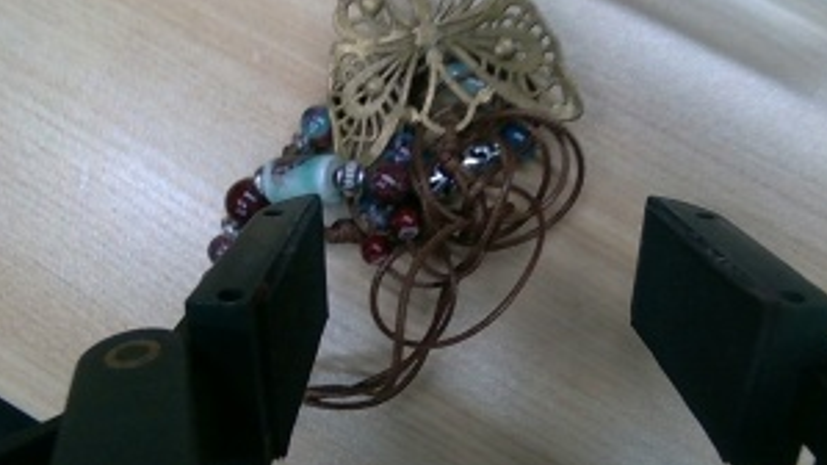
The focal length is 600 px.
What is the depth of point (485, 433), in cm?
12.5
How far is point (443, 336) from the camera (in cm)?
12.5
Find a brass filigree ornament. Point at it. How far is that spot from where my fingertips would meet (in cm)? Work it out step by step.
Where the fingertips would meet: pixel (480, 253), depth ≈ 11.2 cm
Brass filigree ornament: pixel (427, 59), depth ≈ 11.0 cm
Ahead = object depth - fingertip depth = 11.0 - 11.2 = -0.2 cm
Right of the fingertips ≈ -1.0 cm
Down from the fingertips ≈ -3.6 cm
Total distance = sqrt(ahead^2 + right^2 + down^2) = sqrt((-0.2)^2 + (-1.0)^2 + (-3.6)^2) = 3.7 cm
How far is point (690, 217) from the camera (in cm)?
9.0
